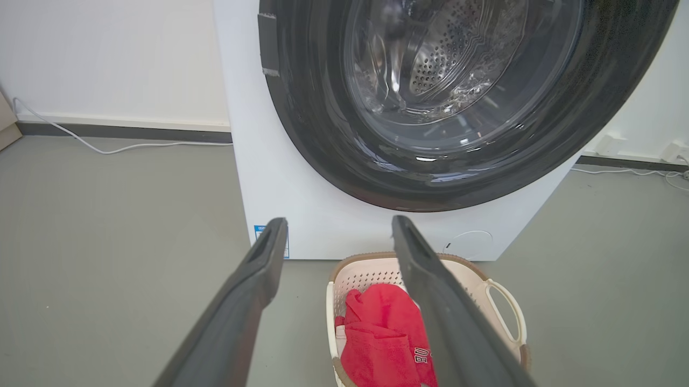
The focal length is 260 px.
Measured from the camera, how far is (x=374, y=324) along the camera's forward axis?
0.440 meters

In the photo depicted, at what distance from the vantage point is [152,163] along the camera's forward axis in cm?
83.2

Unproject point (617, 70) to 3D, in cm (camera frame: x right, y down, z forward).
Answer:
(36.0, -15.1, 32.5)

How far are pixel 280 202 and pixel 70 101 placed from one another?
821 millimetres

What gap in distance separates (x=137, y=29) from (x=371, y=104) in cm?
69.2

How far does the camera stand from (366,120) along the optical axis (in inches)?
15.33

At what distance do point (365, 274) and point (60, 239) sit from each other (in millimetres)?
716

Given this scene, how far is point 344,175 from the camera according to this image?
0.413 metres

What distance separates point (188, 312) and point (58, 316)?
0.242 m

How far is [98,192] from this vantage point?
0.716 meters

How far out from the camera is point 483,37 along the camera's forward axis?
1.176 feet

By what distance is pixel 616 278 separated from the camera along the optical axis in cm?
65.7

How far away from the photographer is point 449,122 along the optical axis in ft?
1.390

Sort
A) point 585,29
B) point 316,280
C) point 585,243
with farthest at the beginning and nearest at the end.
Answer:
point 585,243 > point 316,280 > point 585,29

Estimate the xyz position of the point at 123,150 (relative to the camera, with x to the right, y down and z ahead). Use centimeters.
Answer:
(-73.4, -11.7, 86.7)

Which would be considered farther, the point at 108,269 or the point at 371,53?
the point at 108,269
